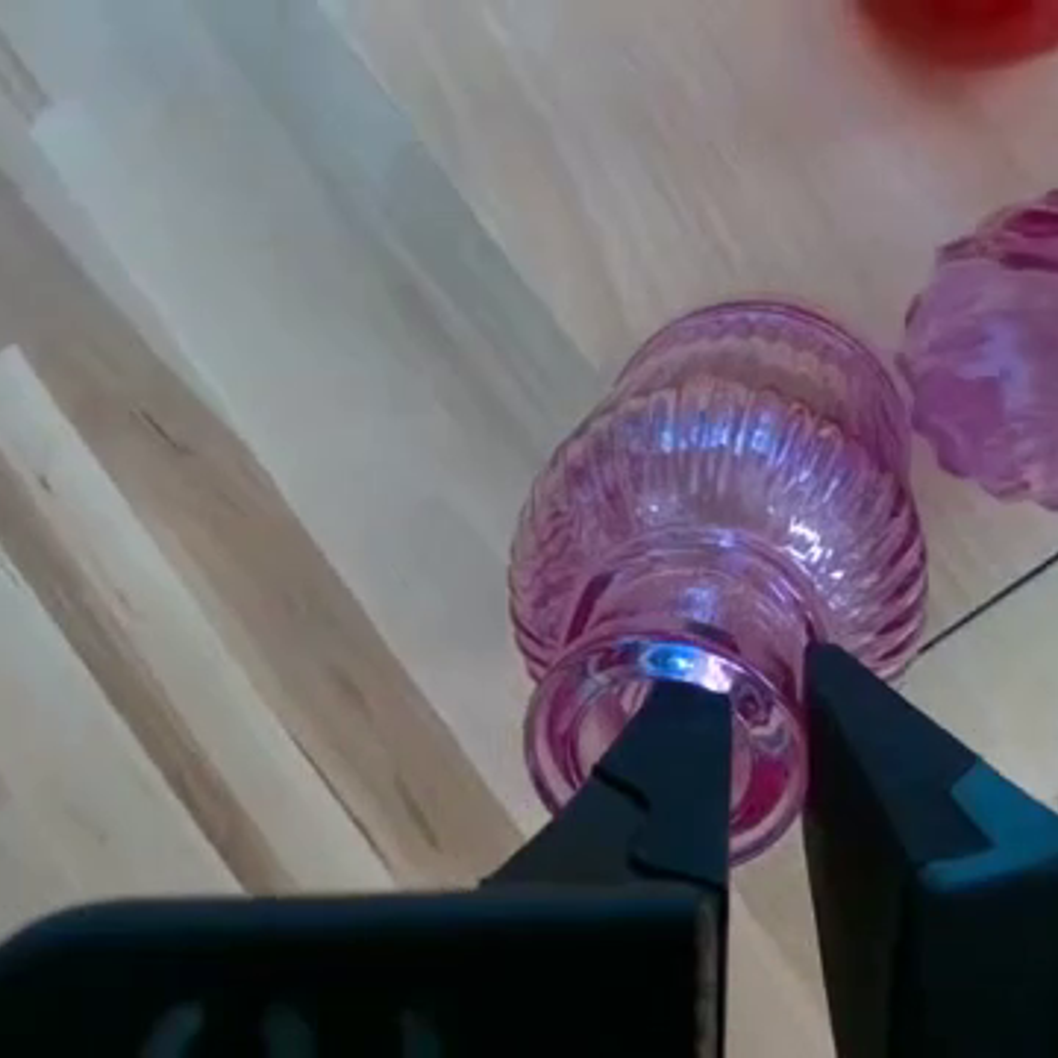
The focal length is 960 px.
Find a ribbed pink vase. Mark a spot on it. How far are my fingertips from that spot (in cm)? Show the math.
Where the fingertips would meet: pixel (761, 691), depth ~ 10.9 cm
Ribbed pink vase: pixel (721, 548), depth ~ 11.2 cm
Ahead = object depth - fingertip depth = 11.2 - 10.9 = 0.3 cm
Right of the fingertips ~ -0.4 cm
Down from the fingertips ~ -1.6 cm
Distance = sqrt(ahead**2 + right**2 + down**2) = sqrt(0.3**2 + (-0.4)**2 + (-1.6)**2) = 1.7 cm
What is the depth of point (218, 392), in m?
0.288
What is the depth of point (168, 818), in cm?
30.2
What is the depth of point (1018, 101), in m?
0.212
